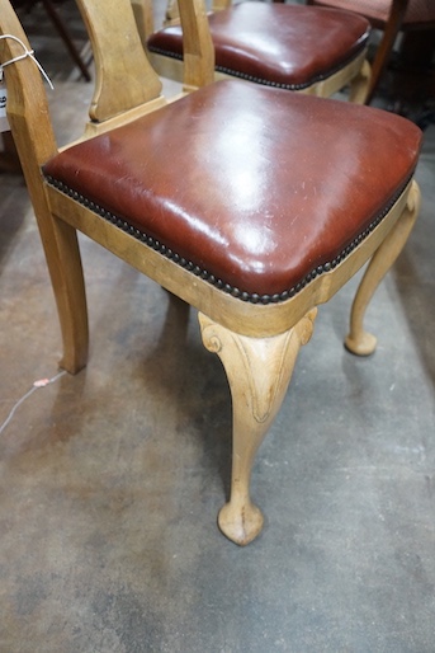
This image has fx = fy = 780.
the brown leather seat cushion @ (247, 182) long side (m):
0.57
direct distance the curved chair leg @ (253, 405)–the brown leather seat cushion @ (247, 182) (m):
0.34
